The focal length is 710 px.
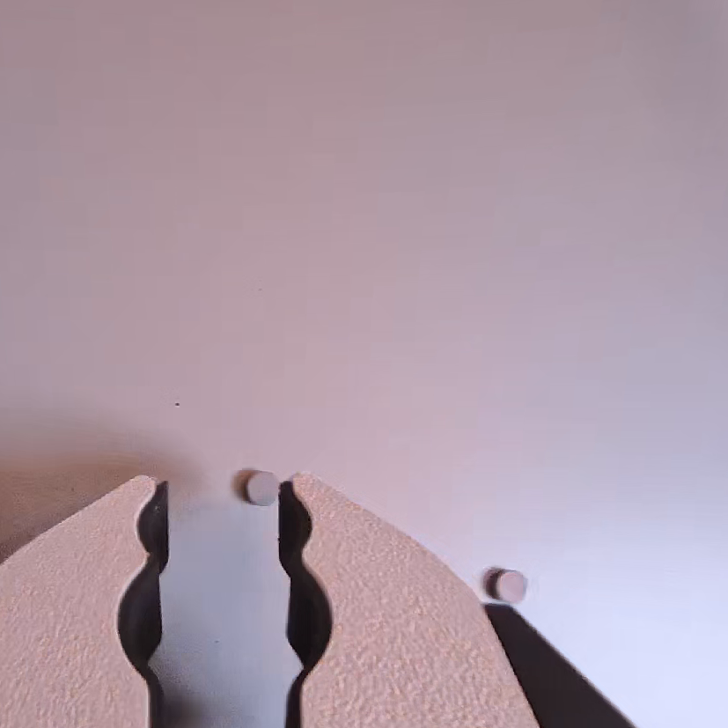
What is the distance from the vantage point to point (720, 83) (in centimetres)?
22.5

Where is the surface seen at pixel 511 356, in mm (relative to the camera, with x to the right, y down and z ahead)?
(33, 1, 188)

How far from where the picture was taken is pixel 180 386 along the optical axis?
6.39 inches

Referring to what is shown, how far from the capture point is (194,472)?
0.158m

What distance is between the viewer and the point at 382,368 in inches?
7.01

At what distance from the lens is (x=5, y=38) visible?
0.172 metres

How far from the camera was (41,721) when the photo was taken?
0.214 feet

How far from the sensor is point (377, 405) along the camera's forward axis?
6.89 inches

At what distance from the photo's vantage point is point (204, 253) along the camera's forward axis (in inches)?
6.80

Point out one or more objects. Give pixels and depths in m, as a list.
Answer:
- small grey stud (260, 486): 0.159 m
- worktop (205, 143): 0.180 m
